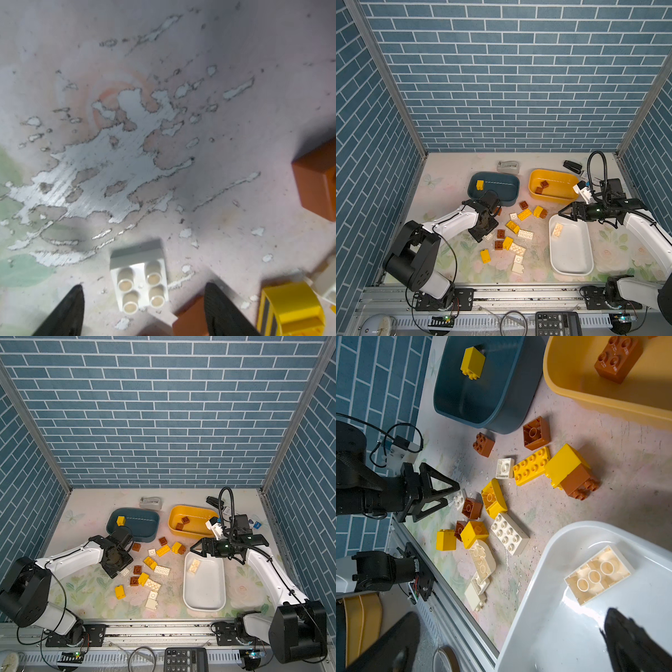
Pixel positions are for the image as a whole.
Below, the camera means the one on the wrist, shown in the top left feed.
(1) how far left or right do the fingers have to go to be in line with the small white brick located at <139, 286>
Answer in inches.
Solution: Probably 0.1 in to the left.
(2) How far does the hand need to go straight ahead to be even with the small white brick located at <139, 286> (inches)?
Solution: Approximately 0.5 in.
